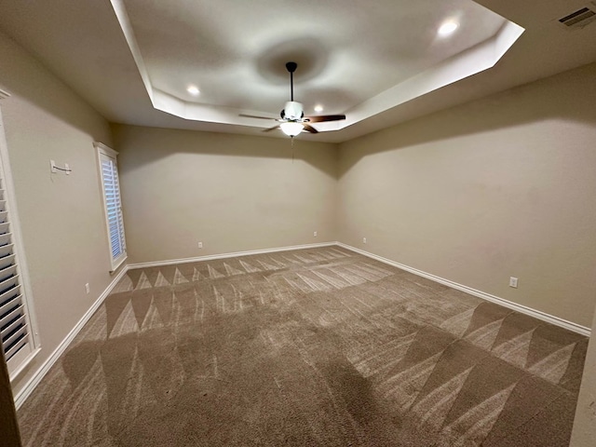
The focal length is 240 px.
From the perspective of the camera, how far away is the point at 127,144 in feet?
14.2

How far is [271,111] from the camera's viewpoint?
4465 mm

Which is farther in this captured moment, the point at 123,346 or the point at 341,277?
the point at 341,277

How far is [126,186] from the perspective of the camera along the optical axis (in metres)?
4.39

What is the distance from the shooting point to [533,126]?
274cm

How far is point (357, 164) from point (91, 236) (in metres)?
4.90

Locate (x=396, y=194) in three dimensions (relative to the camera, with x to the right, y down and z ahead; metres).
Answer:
(1.83, -0.55, 4.56)

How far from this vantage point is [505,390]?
5.94ft

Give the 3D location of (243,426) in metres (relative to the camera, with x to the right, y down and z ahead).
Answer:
(-0.35, 1.29, 1.56)

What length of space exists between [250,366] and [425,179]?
12.1 feet

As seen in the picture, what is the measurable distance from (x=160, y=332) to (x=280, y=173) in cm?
401

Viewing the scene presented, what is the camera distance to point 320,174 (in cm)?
611

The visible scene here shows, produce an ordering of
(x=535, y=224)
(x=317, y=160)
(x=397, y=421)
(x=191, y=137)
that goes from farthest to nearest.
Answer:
(x=317, y=160), (x=191, y=137), (x=535, y=224), (x=397, y=421)

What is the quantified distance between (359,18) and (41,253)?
11.2 ft

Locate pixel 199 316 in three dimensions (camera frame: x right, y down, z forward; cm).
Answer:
(-116, 109, 288)

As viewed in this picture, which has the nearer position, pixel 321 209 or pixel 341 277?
pixel 341 277

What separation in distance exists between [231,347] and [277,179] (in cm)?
400

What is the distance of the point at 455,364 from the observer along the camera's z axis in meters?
2.07

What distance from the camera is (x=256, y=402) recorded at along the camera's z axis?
1.72 metres

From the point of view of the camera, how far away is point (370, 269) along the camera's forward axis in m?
4.46

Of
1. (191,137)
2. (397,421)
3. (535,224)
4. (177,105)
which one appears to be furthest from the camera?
(191,137)

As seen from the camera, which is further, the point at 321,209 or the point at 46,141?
the point at 321,209

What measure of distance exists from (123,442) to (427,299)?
3323 millimetres
